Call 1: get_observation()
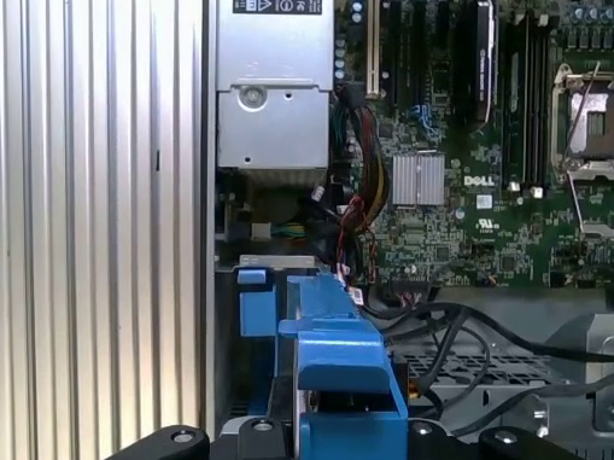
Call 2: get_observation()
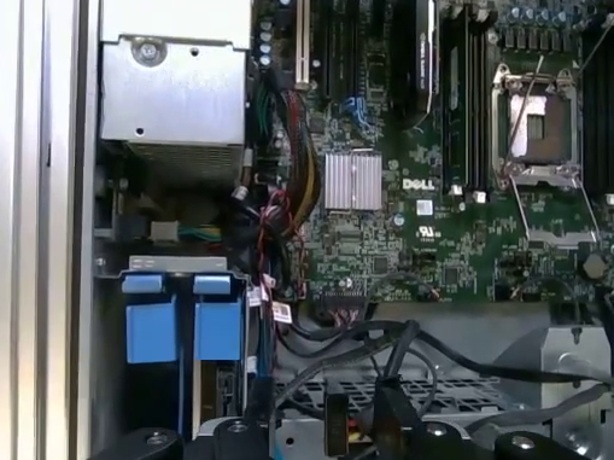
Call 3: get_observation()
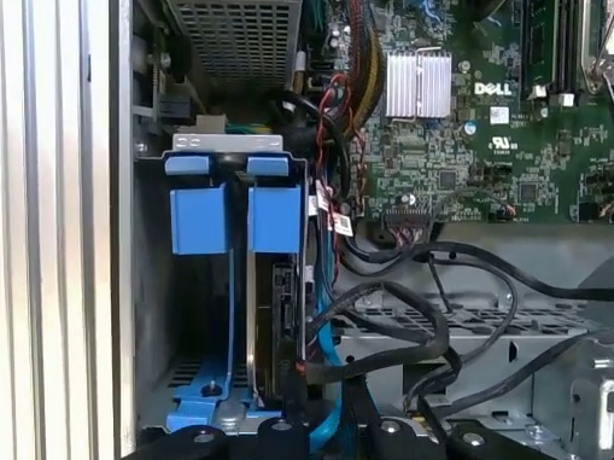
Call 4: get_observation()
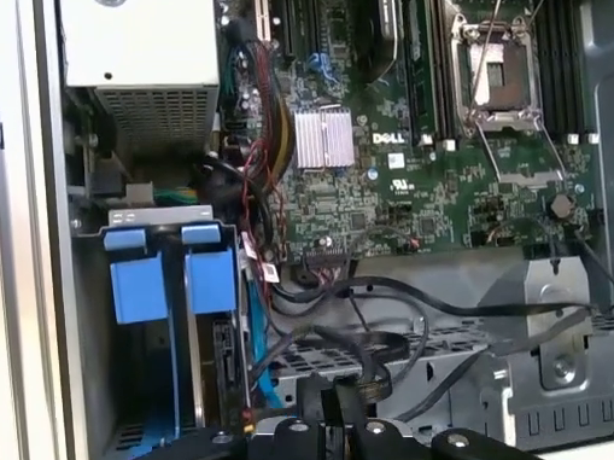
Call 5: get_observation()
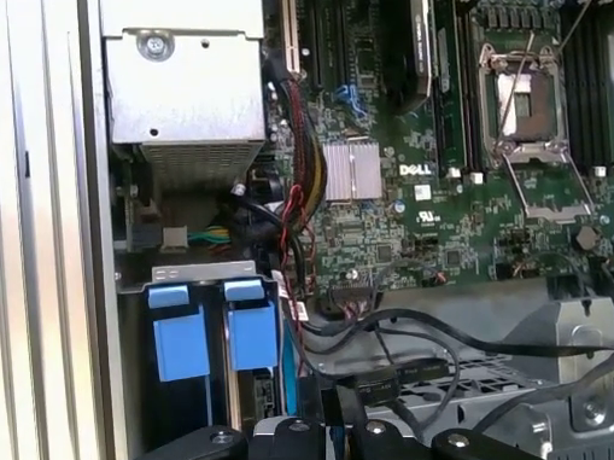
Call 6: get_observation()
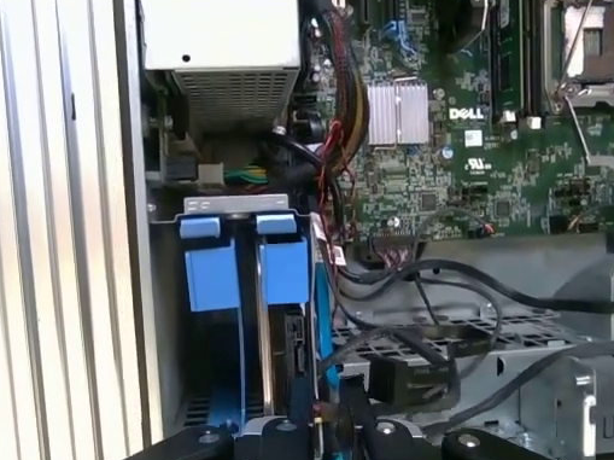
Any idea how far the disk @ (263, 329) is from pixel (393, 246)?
16.4 cm
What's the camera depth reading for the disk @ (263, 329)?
21.1 cm
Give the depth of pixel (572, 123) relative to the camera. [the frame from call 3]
34.6 cm
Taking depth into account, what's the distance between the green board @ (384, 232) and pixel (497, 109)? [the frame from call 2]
13.8 cm
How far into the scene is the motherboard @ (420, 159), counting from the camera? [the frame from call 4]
38.8 cm
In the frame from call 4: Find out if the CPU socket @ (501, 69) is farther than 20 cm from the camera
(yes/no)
yes
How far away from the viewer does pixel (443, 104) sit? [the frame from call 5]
37.7 cm
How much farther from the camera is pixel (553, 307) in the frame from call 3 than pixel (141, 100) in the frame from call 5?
15.1 cm
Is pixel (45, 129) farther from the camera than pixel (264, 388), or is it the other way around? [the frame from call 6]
pixel (45, 129)
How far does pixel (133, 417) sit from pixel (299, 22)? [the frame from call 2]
30.0 cm
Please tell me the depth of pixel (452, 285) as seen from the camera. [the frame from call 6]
37.3 cm
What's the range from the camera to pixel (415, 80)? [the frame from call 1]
41.9 cm
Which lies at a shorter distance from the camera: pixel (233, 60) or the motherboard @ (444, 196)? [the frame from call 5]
pixel (233, 60)
